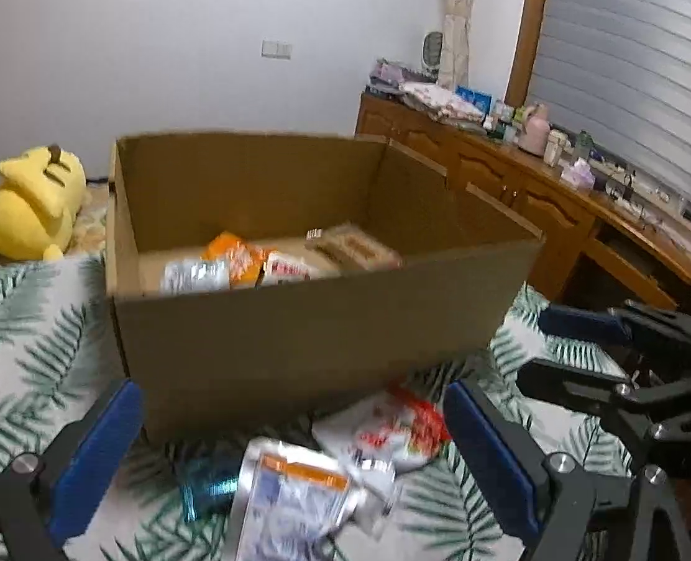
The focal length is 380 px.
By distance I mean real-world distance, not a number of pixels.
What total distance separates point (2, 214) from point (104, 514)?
2.418 feet

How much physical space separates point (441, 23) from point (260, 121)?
133.7cm

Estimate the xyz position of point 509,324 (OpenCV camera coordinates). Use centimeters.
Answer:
(18.3, 4.9, 39.4)

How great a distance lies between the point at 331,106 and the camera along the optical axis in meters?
2.116

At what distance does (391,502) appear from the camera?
200 millimetres

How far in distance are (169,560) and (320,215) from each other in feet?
1.243

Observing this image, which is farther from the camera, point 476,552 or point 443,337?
point 443,337

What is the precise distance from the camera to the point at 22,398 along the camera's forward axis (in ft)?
0.602

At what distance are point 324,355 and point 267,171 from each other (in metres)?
0.237

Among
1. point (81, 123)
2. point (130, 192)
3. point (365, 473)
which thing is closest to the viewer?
point (365, 473)

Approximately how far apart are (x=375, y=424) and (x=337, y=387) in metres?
0.039

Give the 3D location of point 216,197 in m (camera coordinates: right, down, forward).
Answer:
(-0.129, -0.085, 0.363)

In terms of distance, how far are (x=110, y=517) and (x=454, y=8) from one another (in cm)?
237.2

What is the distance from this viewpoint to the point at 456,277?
23.3cm

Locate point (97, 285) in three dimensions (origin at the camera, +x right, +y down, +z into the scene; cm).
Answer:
(-22.6, 0.5, 29.8)

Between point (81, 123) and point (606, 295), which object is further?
point (81, 123)

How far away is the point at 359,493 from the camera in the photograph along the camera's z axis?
192 mm

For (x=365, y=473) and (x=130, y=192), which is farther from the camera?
(x=130, y=192)

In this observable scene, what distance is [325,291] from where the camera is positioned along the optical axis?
0.579 ft

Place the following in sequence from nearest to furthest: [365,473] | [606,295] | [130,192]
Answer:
[365,473] → [130,192] → [606,295]

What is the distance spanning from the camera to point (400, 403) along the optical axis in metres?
0.272

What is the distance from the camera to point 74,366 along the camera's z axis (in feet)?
0.732

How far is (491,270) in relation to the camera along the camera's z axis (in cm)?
25.4
